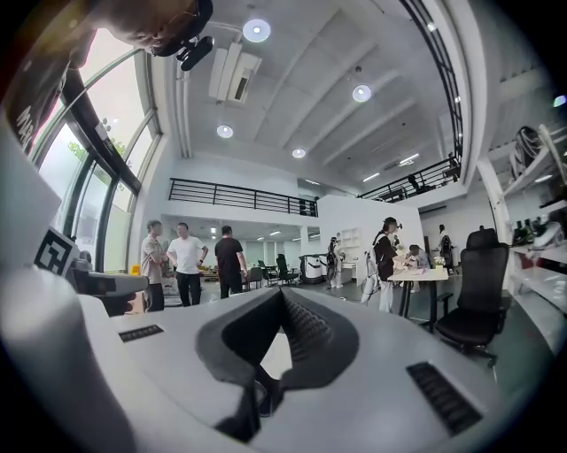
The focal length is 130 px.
closer one (the point at (375, 280), the point at (357, 165)) = point at (375, 280)
extra camera distance the point at (253, 209) compared to the point at (368, 263) (feet) = 9.9
nearest pick (the point at (197, 113), the point at (314, 143)) = point at (197, 113)
